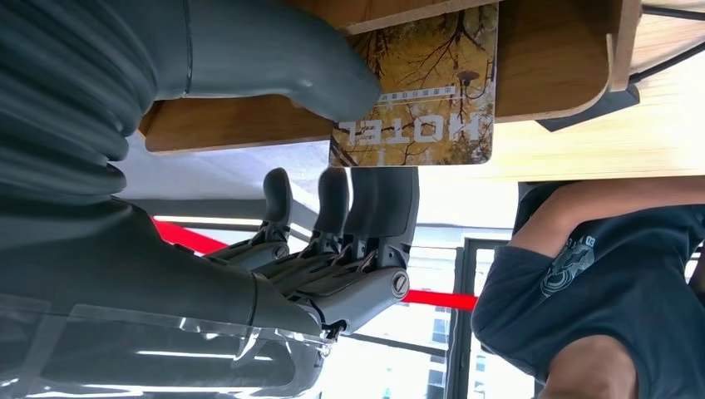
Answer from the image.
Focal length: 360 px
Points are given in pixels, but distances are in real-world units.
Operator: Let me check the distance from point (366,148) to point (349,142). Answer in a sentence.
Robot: I'd say 0.6 centimeters.
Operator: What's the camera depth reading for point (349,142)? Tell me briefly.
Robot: About 10.3 centimeters from the camera.
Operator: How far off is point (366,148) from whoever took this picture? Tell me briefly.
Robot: Approximately 10.0 centimeters.
